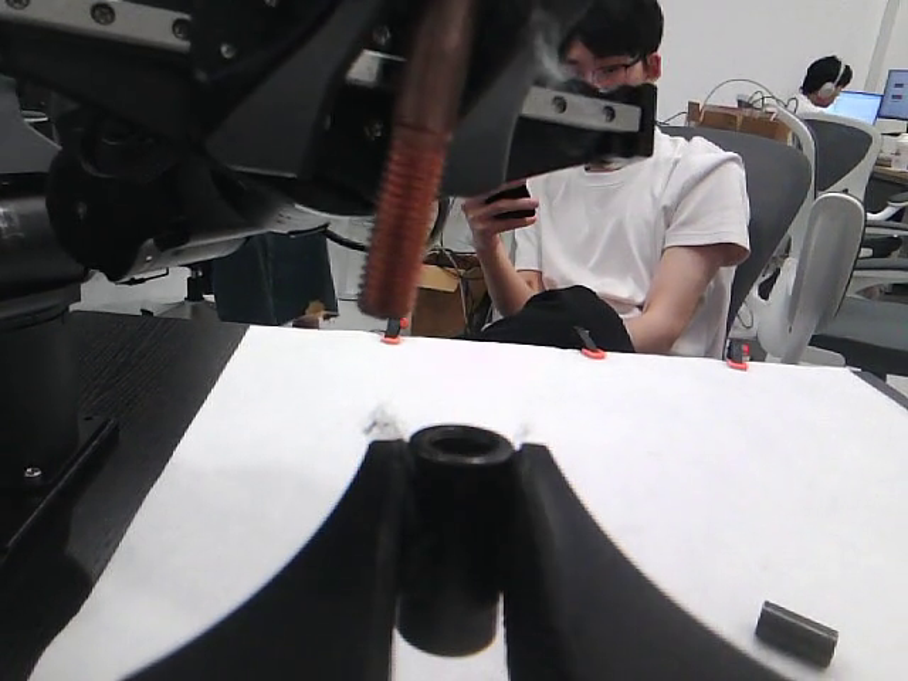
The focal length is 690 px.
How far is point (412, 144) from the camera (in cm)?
10.2
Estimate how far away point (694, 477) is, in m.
0.47
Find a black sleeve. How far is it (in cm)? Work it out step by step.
Pixel: (796, 633)
Edges: (787, 654), (804, 615)
Span in pixels = √((804 - 787)² + (654 - 615)²) = 43 px
Actual span ≈ 2.0 cm
Distance = focal length · actual span / span in pixels = 690 · 2.0 / 43 = 32.1 cm
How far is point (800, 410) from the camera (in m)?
0.60
